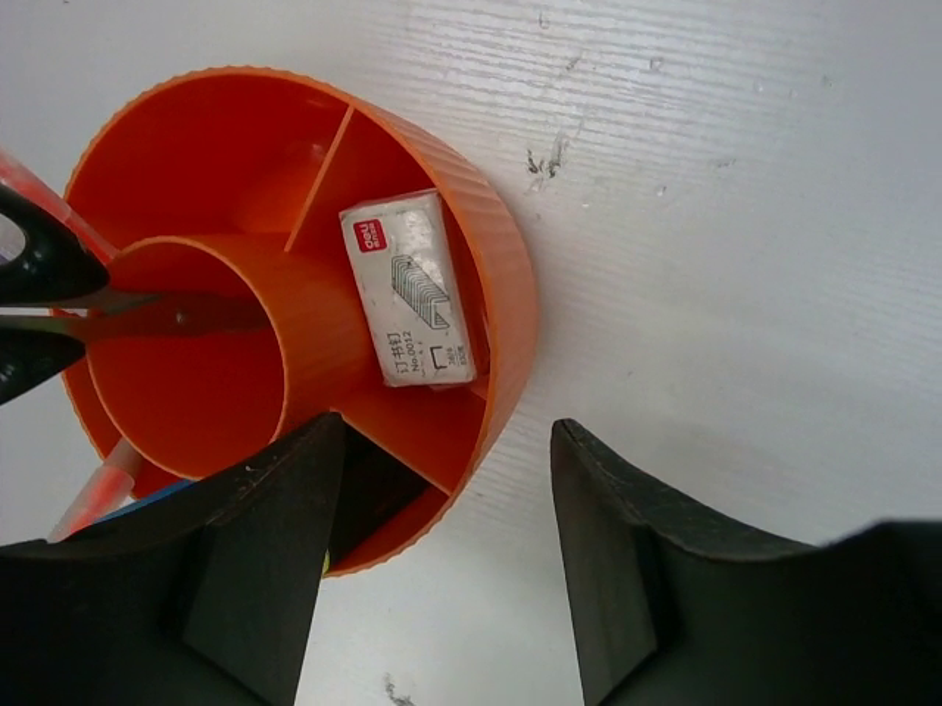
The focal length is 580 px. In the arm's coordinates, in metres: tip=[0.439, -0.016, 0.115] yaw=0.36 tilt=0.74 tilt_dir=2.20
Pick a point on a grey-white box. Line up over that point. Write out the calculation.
Grey-white box: at (412, 294)
Going straight down, the gripper lands at: (484, 386)
Error right in the image ≈ -0.013 m
Error up in the image ≈ 0.034 m
Image right, in the arm's axes = (cos(yaw), sin(yaw)) = (cos(0.36), sin(0.36)) = (0.936, 0.352)
Image up, in the arm's axes = (-sin(yaw), cos(yaw)) = (-0.352, 0.936)
Move = error right * image right + error up * image up = -0.013 * (0.936, 0.352) + 0.034 * (-0.352, 0.936) = (-0.024, 0.027) m
New position = tip + move = (0.439, -0.016) + (-0.024, 0.027) = (0.415, 0.011) m
Distance to move = sqrt((-0.024)^2 + 0.027^2) = 0.036 m
Lined up before moving (within 0.02 m)? 0.036 >= 0.02, so no
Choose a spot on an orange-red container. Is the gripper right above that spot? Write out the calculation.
Orange-red container: at (502, 258)
Going straight down, the gripper lands at: (484, 386)
Error right in the image ≈ 0.010 m
Error up in the image ≈ 0.043 m
Image right, in the arm's axes = (cos(yaw), sin(yaw)) = (cos(0.36), sin(0.36)) = (0.936, 0.352)
Image up, in the arm's axes = (-sin(yaw), cos(yaw)) = (-0.352, 0.936)
Move = error right * image right + error up * image up = 0.010 * (0.936, 0.352) + 0.043 * (-0.352, 0.936) = (-0.006, 0.044) m
New position = tip + move = (0.439, -0.016) + (-0.006, 0.044) = (0.433, 0.028) m
Distance to move = sqrt((-0.006)^2 + 0.044^2) = 0.044 m
Lined up (within 0.02 m)? 0.044 >= 0.02, so no
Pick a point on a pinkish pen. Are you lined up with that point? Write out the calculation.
Pinkish pen: at (100, 499)
Going straight down, the gripper lands at: (484, 386)
Error right in the image ≈ -0.103 m
Error up in the image ≈ -0.026 m
Image right, in the arm's axes = (cos(yaw), sin(yaw)) = (cos(0.36), sin(0.36)) = (0.936, 0.352)
Image up, in the arm's axes = (-sin(yaw), cos(yaw)) = (-0.352, 0.936)
Move = error right * image right + error up * image up = -0.103 * (0.936, 0.352) + (-0.026) * (-0.352, 0.936) = (-0.087, -0.061) m
New position = tip + move = (0.439, -0.016) + (-0.087, -0.061) = (0.352, -0.077) m
Distance to move = sqrt((-0.087)^2 + (-0.061)^2) = 0.106 m
Lined up (within 0.02 m)? 0.106 >= 0.02, so no
